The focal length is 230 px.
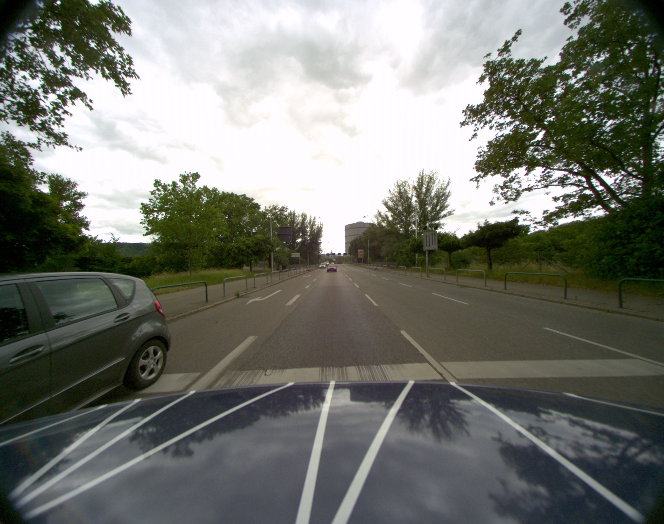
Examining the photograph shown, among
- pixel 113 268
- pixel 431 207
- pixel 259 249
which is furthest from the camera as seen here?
pixel 113 268

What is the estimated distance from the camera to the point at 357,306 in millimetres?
9372

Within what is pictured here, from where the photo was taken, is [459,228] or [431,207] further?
[459,228]

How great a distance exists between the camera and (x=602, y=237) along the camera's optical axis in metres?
10.7

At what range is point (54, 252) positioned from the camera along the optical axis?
7659 mm

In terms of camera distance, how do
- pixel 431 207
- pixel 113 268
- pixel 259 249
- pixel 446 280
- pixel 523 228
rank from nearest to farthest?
pixel 523 228
pixel 446 280
pixel 259 249
pixel 431 207
pixel 113 268

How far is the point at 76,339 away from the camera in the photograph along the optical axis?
2294 mm

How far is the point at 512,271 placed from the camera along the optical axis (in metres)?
15.1

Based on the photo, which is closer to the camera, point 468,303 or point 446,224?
point 468,303

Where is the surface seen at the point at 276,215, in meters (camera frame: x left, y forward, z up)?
(10.55, 43.46, 9.11)

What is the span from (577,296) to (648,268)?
231cm

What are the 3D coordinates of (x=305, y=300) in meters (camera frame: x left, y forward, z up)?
(1.25, 10.56, -1.64)

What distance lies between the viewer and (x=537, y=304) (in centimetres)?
896

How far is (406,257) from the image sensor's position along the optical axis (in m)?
36.2

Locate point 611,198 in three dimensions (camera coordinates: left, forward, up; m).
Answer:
(-12.60, 10.57, 3.00)

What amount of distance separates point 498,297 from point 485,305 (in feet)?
8.32

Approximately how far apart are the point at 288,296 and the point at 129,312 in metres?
9.24

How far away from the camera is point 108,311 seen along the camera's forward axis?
2.79 meters

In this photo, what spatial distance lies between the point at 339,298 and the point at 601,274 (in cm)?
1207

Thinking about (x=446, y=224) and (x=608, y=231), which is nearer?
(x=608, y=231)

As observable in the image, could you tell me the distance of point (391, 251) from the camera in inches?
1761

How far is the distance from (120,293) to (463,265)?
970 inches

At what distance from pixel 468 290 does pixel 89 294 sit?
50.3ft
